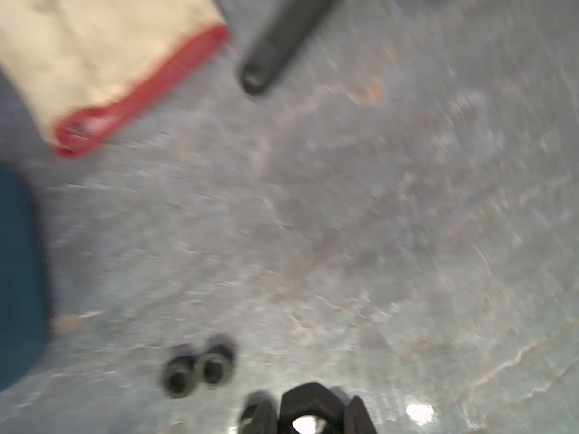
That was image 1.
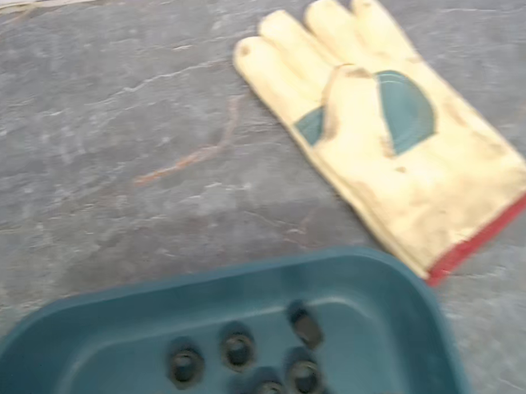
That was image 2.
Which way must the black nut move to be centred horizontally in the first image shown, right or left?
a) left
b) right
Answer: b) right
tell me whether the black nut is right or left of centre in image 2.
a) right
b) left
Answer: b) left
